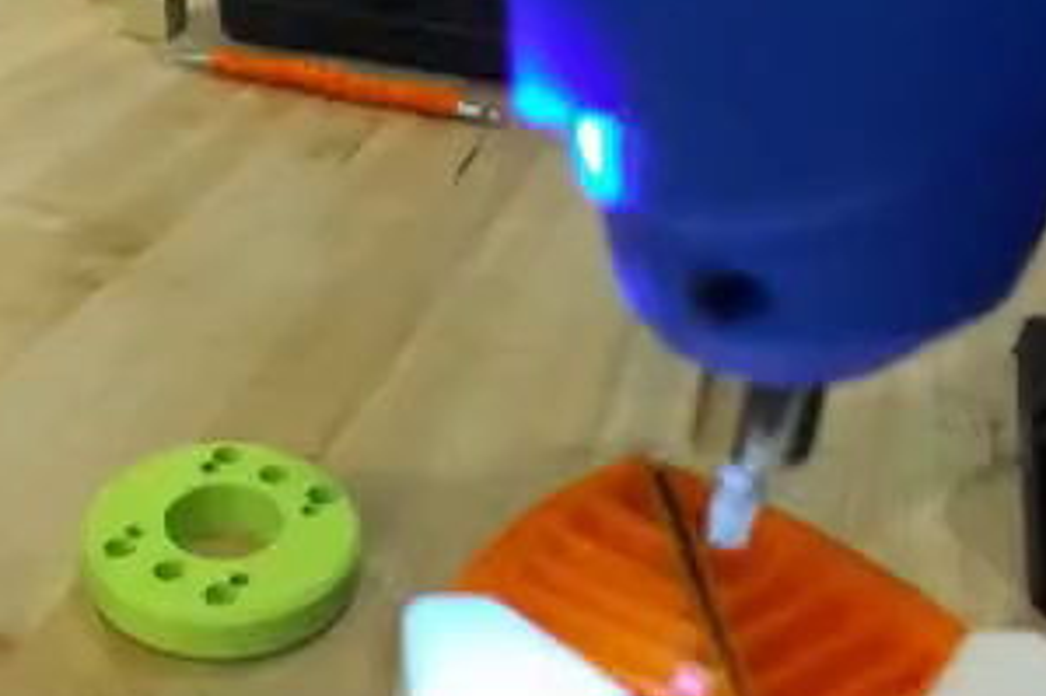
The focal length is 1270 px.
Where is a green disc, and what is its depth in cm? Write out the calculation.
Pixel: (225, 526)
Edge pixels: (82, 550), (358, 550)
Apparent size = 358 - 82 = 276 px
True size ~ 8.6 cm
Depth = focal length * true size / apparent size = 1270 * 8.6 / 276 = 39.6 cm
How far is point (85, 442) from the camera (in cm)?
47.0
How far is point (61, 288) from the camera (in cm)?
55.9
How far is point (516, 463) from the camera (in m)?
0.474
